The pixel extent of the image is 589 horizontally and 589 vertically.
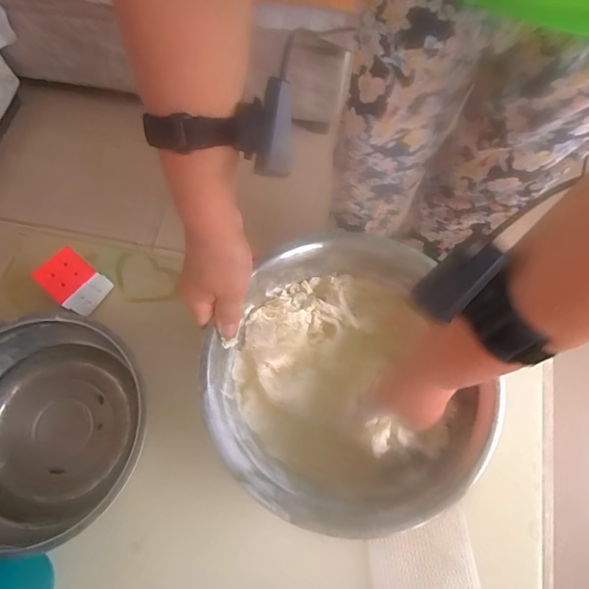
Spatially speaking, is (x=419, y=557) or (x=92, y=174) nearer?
(x=419, y=557)

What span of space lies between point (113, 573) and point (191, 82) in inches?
19.04

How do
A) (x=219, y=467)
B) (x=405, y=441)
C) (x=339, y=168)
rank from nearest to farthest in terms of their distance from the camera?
(x=405, y=441), (x=219, y=467), (x=339, y=168)

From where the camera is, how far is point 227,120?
307 millimetres

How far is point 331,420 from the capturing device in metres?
0.43

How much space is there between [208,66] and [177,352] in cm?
35.9

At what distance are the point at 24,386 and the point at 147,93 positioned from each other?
0.37m

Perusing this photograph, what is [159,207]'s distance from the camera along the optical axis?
109.3cm

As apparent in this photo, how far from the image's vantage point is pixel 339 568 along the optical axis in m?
0.45

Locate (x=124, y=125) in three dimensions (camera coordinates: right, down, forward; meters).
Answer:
(-0.451, -0.447, 1.113)

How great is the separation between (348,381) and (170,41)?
335 mm

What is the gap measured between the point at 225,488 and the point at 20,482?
0.22 meters

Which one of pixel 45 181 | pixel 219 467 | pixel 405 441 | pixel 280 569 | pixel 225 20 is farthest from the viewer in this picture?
pixel 45 181

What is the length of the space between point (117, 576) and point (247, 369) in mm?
255

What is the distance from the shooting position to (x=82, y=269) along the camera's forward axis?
49.6 cm

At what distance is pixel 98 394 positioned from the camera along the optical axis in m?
0.48

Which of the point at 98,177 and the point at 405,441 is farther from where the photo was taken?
the point at 98,177

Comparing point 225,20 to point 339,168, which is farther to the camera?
point 339,168

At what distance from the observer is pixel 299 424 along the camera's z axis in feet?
1.59

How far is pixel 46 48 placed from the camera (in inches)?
42.45

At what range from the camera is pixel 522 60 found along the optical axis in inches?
18.75

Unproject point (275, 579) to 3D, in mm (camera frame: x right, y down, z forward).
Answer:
(-20, 309, 456)

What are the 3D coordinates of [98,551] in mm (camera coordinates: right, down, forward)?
(-210, 274, 449)
